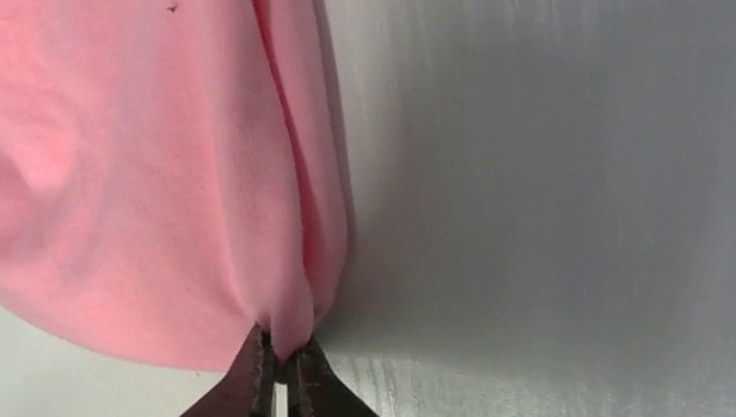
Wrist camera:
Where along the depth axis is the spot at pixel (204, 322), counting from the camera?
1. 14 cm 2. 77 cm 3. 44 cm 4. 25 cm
1. 14 cm
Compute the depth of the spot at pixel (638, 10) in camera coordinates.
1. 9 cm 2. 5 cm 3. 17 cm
1. 9 cm
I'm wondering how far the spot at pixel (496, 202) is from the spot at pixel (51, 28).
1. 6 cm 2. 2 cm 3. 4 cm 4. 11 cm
4. 11 cm
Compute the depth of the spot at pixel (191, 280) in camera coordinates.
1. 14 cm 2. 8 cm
1. 14 cm
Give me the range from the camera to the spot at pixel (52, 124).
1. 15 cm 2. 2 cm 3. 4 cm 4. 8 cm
1. 15 cm
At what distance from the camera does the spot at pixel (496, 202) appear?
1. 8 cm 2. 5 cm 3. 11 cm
3. 11 cm
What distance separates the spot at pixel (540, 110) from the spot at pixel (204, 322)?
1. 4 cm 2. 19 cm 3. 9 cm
3. 9 cm
